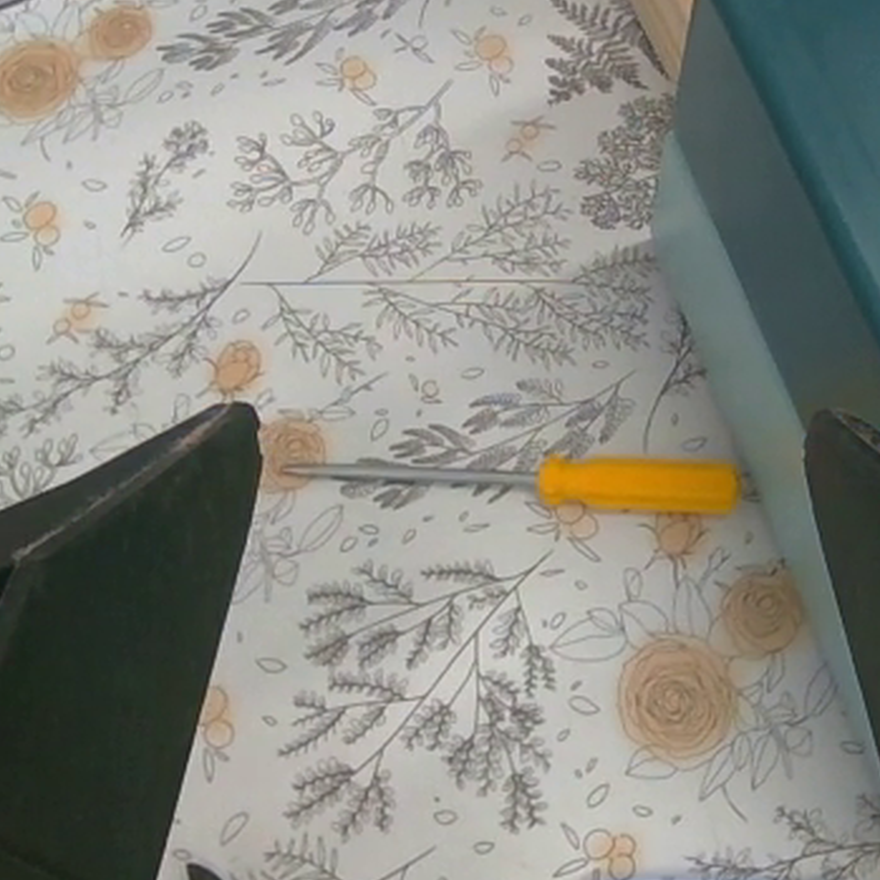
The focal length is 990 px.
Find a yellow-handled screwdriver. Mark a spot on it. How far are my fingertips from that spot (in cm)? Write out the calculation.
Where the fingertips would meet: at (530, 431), depth: about 14.9 cm
Yellow-handled screwdriver: at (624, 485), depth: about 33.6 cm
Ahead = object depth - fingertip depth = 33.6 - 14.9 = 18.7 cm
Right of the fingertips: about 3.0 cm
Down from the fingertips: about 4.1 cm
Straight-line distance = sqrt(ahead^2 + right^2 + down^2) = sqrt(18.7^2 + 3.0^2 + 4.1^2) = 19.4 cm
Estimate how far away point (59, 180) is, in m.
0.397
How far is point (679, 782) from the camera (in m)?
0.319
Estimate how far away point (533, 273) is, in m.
0.378
